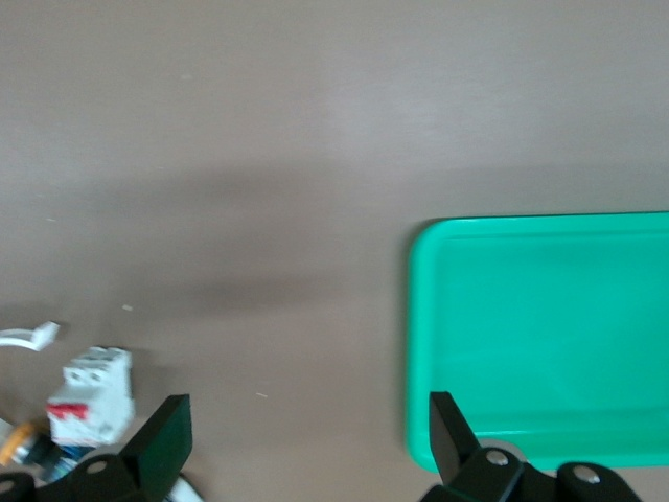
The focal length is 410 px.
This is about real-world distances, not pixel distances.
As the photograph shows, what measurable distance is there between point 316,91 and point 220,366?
0.277m

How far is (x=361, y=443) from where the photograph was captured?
0.429m

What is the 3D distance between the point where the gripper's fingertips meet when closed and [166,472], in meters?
0.057

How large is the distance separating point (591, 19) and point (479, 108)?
0.114 metres

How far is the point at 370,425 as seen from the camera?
42.3cm

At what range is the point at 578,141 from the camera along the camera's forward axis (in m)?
0.359

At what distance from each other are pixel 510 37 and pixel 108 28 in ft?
1.099

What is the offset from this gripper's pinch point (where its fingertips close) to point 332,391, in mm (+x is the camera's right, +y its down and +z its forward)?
(7, 82, 249)

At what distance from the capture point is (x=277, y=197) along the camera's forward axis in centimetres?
36.6

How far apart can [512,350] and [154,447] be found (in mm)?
372

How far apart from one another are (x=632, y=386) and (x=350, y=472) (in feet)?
1.020

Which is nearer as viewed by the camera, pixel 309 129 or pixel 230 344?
pixel 309 129

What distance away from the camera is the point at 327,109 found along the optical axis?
0.349 m

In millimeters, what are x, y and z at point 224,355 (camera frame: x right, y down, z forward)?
(-112, 102, 401)

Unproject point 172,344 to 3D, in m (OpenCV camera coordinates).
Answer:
(-0.162, 0.091, 0.398)

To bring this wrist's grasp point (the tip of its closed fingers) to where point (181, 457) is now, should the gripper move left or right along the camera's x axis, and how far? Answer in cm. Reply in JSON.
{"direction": "left", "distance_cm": 4.3}

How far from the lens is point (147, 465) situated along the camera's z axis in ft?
0.379

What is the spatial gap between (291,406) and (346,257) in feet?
0.550

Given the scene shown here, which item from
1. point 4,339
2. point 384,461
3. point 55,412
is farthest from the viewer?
point 384,461

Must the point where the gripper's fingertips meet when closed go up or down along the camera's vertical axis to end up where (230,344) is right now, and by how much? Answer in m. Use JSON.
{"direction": "down", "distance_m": 0.031}

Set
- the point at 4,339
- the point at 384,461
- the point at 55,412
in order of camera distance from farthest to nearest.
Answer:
the point at 384,461
the point at 4,339
the point at 55,412

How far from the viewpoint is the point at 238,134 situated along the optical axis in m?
0.352

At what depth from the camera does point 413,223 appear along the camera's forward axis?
1.225 feet

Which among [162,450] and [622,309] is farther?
[622,309]

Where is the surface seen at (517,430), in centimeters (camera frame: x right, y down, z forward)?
(19.2, 18.9, 42.6)

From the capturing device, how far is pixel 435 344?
1.322 ft
